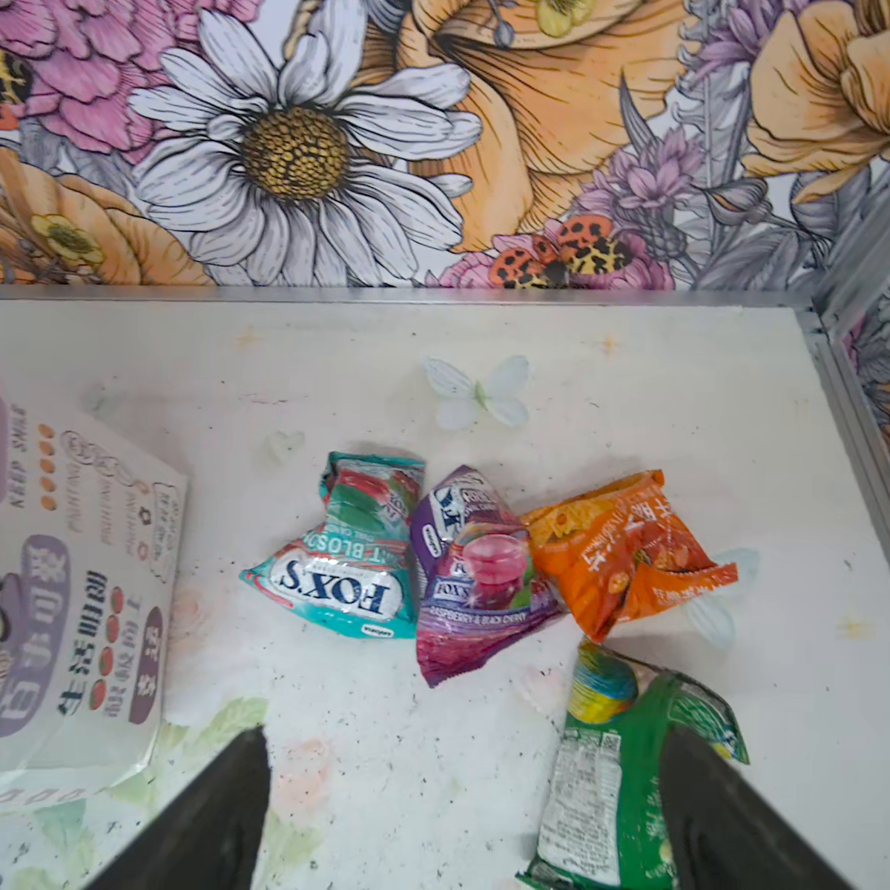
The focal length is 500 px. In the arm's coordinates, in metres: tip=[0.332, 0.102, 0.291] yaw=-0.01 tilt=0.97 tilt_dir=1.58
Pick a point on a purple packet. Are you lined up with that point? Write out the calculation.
Purple packet: at (491, 601)
Spot straight below the gripper: (470, 765)
Error right in the image ≈ 0.015 m
Error up in the image ≈ 0.089 m
Image right, in the arm's axes = (cos(yaw), sin(yaw)) = (cos(-0.01), sin(-0.01)) = (1.000, -0.010)
Image up, in the arm's axes = (-sin(yaw), cos(yaw)) = (0.010, 1.000)
Move = error right * image right + error up * image up = 0.015 * (1.000, -0.010) + 0.089 * (0.010, 1.000) = (0.016, 0.089) m
Target = tip + move = (0.332, 0.102) + (0.016, 0.089) = (0.348, 0.191) m
Length of the move = sqrt(0.016^2 + 0.089^2) = 0.090 m
Lined up (within 0.02 m)? 0.090 >= 0.02, so no
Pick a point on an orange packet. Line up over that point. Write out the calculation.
Orange packet: at (624, 561)
Spot straight below the gripper: (470, 765)
Error right in the image ≈ 0.105 m
Error up in the image ≈ 0.110 m
Image right, in the arm's axes = (cos(yaw), sin(yaw)) = (cos(-0.01), sin(-0.01)) = (1.000, -0.010)
Image up, in the arm's axes = (-sin(yaw), cos(yaw)) = (0.010, 1.000)
Move = error right * image right + error up * image up = 0.105 * (1.000, -0.010) + 0.110 * (0.010, 1.000) = (0.106, 0.109) m
Target = tip + move = (0.332, 0.102) + (0.106, 0.109) = (0.438, 0.211) m
Length of the move = sqrt(0.106^2 + 0.109^2) = 0.152 m
Lined up before moving (within 0.02 m)? 0.152 >= 0.02, so no
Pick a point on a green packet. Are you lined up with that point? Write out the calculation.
Green packet: at (605, 845)
Spot straight below the gripper: (470, 765)
Error right in the image ≈ 0.075 m
Error up in the image ≈ -0.037 m
Image right, in the arm's axes = (cos(yaw), sin(yaw)) = (cos(-0.01), sin(-0.01)) = (1.000, -0.010)
Image up, in the arm's axes = (-sin(yaw), cos(yaw)) = (0.010, 1.000)
Move = error right * image right + error up * image up = 0.075 * (1.000, -0.010) + (-0.037) * (0.010, 1.000) = (0.075, -0.038) m
Target = tip + move = (0.332, 0.102) + (0.075, -0.038) = (0.407, 0.064) m
Length of the move = sqrt(0.075^2 + (-0.038)^2) = 0.084 m
Lined up (within 0.02 m)? 0.084 >= 0.02, so no
